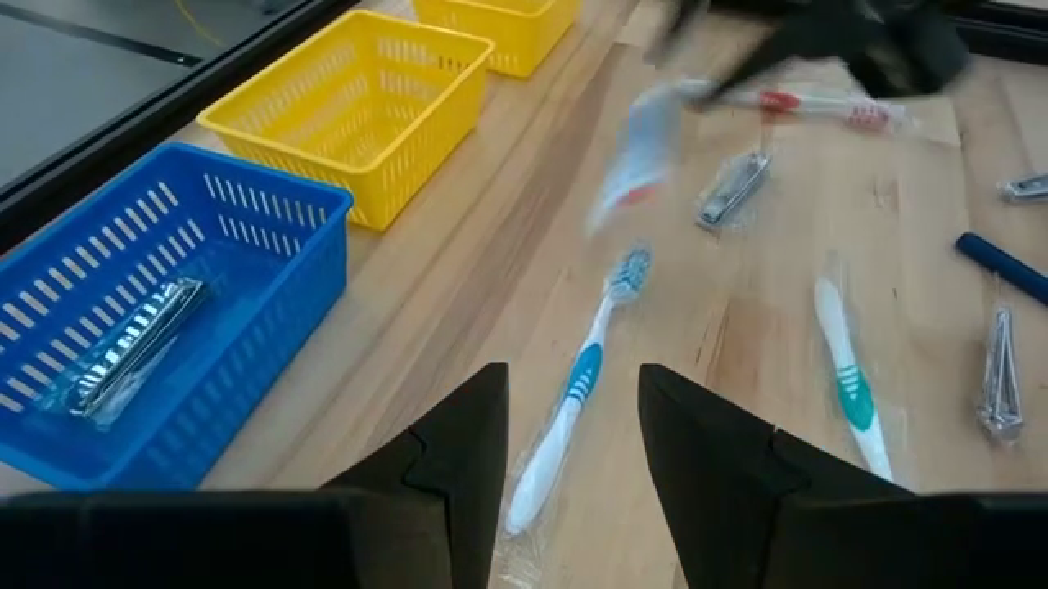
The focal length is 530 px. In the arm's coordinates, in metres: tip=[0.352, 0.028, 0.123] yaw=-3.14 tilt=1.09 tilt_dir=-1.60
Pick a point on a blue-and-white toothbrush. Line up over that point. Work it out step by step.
Blue-and-white toothbrush: at (853, 386)
Spot straight below the gripper: (539, 572)
Gap right in the image ≈ 0.147 m
Gap up in the image ≈ 0.077 m
Image right, in the arm's axes = (cos(yaw), sin(yaw)) = (cos(-3.14), sin(-3.14)) = (-1.000, -0.002)
Image up, in the arm's axes = (-sin(yaw), cos(yaw)) = (0.002, -1.000)
Move = gap right × image right + gap up × image up = 0.147 × (-1.000, -0.002) + 0.077 × (0.002, -1.000) = (-0.147, -0.077) m
New position = tip + move = (0.352, 0.028) + (-0.147, -0.077) = (0.205, -0.049) m
Length of the move = √((-0.147)² + (-0.077)²) = 0.166 m
Lined up before the move (within 0.02 m)? 0.166 ≥ 0.02, so no
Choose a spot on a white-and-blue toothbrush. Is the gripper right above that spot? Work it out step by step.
White-and-blue toothbrush: at (624, 283)
Spot straight below the gripper: (539, 572)
Gap right in the image ≈ 0.045 m
Gap up in the image ≈ 0.136 m
Image right, in the arm's axes = (cos(yaw), sin(yaw)) = (cos(-3.14), sin(-3.14)) = (-1.000, -0.002)
Image up, in the arm's axes = (-sin(yaw), cos(yaw)) = (0.002, -1.000)
Move = gap right × image right + gap up × image up = 0.045 × (-1.000, -0.002) + 0.136 × (0.002, -1.000) = (-0.045, -0.136) m
New position = tip + move = (0.352, 0.028) + (-0.045, -0.136) = (0.307, -0.108) m
Length of the move = √((-0.045)² + (-0.136)²) = 0.143 m
Lined up (within 0.02 m)? 0.143 ≥ 0.02, so no
